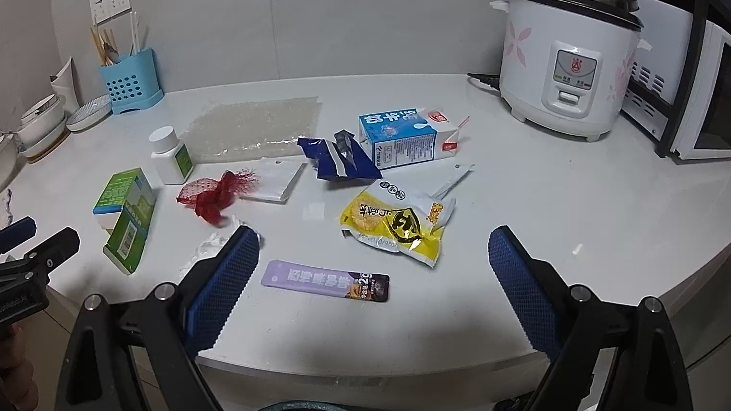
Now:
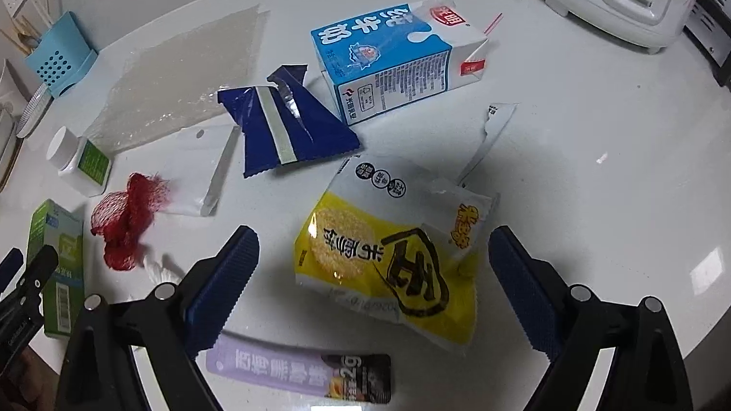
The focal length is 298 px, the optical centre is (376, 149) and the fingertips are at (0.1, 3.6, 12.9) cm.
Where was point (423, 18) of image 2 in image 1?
[423, 116]
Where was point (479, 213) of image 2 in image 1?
[443, 207]
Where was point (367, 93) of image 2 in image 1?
[389, 152]
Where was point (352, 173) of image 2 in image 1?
[378, 185]
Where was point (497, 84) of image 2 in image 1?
[465, 158]
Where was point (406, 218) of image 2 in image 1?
[404, 206]
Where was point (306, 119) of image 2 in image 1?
[355, 158]
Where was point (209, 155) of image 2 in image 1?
[285, 172]
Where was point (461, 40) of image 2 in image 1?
[442, 129]
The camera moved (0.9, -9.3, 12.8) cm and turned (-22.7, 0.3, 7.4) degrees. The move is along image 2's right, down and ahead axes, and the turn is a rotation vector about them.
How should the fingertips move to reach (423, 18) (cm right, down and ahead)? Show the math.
In image 1: (423, 116)
Lens distortion: too large to triangulate
Depth by eye ~ 19.2 cm
Right of the camera ~ 3.3 cm
Down from the camera ~ -9.2 cm
From the fingertips = (right, down, depth) - fingertips = (3.3, -9.2, 19.2) - (0.1, 3.6, 12.9) = (3.2, -12.8, 6.3) cm
Between the fingers? no
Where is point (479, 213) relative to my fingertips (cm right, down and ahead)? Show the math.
In image 1: (443, 207)
Lens distortion: small
Without the rotation = (443, 207) rotated by (22.7, -0.3, -7.4) degrees = (441, 78)
Parallax in y = 78 - 213 = -135 px
Pixels from centre = 78 - 149 = -71 px
Depth = (focal length * move down - pixels from centre * move ahead) / parallax = (298 * (-9.3) - (-71) * 12.8) / (-135) = (-2771.4 - (-908.8)) / (-135) = -1862.6 / (-135) = 13.8 cm
Right of the camera ~ 5.0 cm
Down from the camera ~ 3.1 cm
From the fingertips = (right, down, depth) - fingertips = (5.0, 3.1, 13.8) - (0.1, 3.6, 12.9) = (4.9, -0.5, 0.9) cm
Between the fingers? maybe
